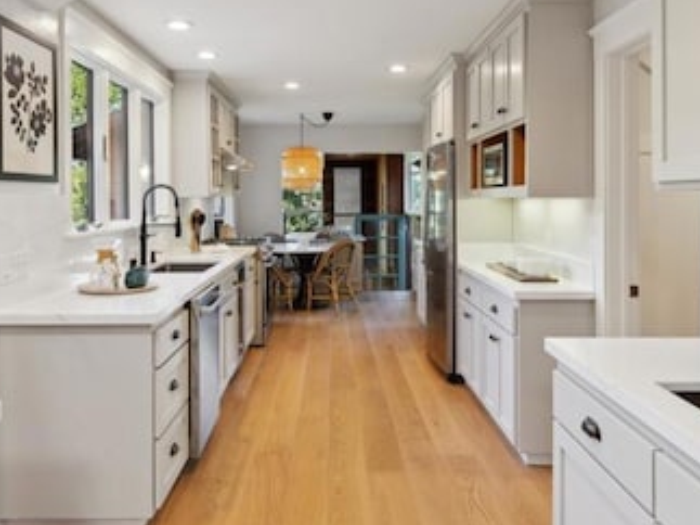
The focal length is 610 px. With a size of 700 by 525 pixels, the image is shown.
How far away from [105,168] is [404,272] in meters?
5.62

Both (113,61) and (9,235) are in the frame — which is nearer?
(9,235)

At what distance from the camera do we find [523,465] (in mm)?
3202

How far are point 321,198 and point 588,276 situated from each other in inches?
242

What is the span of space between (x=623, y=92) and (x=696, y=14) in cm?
155

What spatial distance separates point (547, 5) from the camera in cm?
308

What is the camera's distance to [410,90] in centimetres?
594

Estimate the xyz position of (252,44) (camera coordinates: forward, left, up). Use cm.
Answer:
(413, 68, 153)

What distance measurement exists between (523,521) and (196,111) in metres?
3.96

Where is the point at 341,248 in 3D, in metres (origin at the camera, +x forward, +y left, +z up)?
(7.12, 0.10, 0.19)

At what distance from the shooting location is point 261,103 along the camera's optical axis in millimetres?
6751

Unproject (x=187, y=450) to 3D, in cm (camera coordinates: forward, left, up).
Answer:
(309, 78, -89)

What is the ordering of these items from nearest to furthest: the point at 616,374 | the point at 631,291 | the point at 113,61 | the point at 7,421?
the point at 616,374 < the point at 7,421 < the point at 631,291 < the point at 113,61

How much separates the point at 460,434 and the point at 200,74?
3.51 metres

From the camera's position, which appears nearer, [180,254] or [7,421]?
[7,421]

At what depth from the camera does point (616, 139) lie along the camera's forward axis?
3.02 m

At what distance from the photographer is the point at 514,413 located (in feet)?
10.6

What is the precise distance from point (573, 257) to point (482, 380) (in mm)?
946

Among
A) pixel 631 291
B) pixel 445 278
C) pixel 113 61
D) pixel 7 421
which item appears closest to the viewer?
pixel 7 421

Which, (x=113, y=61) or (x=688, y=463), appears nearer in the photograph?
(x=688, y=463)

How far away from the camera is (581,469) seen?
1722mm

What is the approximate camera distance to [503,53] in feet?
11.5

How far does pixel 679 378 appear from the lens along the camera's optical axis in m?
1.55
